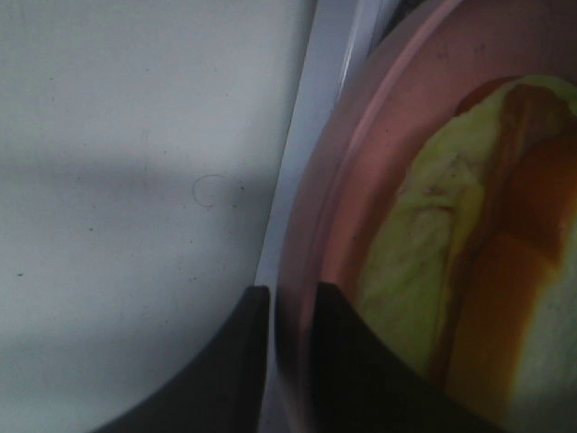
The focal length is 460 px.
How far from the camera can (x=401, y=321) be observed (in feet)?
0.442

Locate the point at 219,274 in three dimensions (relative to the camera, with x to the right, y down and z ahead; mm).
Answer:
(-30, 25, 197)

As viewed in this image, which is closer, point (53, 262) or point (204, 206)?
point (53, 262)

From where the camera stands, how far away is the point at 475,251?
13.7cm

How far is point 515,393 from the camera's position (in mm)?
122

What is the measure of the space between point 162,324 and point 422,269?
0.111 m

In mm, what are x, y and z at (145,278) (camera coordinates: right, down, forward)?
(-57, 24, 183)

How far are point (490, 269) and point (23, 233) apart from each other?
0.498ft

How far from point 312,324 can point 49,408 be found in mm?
132

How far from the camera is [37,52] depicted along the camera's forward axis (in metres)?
0.148

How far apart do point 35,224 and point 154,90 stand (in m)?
0.063

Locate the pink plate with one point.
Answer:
(363,161)

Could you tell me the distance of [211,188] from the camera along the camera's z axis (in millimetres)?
186

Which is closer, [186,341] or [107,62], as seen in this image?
[107,62]

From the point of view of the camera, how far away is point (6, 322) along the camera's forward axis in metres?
0.164

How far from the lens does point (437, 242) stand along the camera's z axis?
136 mm

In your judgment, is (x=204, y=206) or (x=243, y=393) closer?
(x=243, y=393)

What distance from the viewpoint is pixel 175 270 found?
188 mm
